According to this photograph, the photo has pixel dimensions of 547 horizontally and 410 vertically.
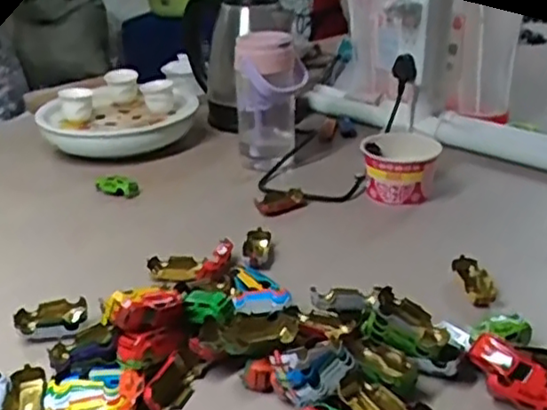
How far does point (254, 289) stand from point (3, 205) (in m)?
0.426

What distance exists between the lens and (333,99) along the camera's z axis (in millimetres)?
1098

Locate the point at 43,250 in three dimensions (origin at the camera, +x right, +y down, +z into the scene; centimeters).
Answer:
(-26.4, 5.2, 75.2)

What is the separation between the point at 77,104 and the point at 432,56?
1.751 ft

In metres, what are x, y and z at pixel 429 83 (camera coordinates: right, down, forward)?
(0.219, -0.170, 0.947)

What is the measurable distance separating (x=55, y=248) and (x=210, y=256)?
190mm

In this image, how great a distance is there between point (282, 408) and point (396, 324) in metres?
0.113

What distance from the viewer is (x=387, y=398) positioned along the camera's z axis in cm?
49.8

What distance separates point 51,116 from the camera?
1003mm

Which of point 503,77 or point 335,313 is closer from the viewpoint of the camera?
point 335,313

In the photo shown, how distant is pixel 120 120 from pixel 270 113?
257 mm

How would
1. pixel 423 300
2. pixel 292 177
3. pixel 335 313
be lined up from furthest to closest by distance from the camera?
pixel 292 177 > pixel 423 300 > pixel 335 313

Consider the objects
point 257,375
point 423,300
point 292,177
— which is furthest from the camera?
point 292,177

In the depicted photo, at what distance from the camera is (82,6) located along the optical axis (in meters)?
2.354

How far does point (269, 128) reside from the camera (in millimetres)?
931

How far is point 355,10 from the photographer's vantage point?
1.166m

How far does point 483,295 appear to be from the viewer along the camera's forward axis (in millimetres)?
619

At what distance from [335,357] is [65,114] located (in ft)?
2.137

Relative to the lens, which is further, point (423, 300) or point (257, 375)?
point (423, 300)

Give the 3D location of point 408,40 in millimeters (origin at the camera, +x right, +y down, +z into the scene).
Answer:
(193, -236, 966)

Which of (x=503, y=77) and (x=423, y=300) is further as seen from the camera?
(x=503, y=77)

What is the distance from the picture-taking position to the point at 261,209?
813 millimetres

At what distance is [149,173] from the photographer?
2.905 feet
